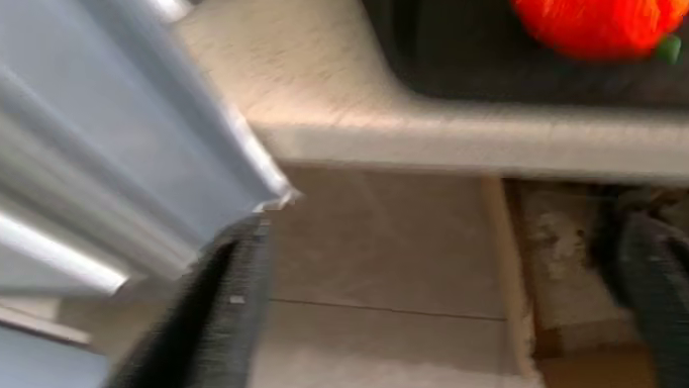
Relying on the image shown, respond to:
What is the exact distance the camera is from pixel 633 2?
23.3 centimetres

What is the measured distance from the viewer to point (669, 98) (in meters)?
0.27

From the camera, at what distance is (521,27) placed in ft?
0.99

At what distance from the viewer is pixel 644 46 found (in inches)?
9.75

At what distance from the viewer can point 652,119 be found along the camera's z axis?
0.907 feet

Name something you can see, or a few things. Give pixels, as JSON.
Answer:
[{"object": "desk", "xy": [312, 89]}]

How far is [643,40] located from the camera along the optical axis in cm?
24.4
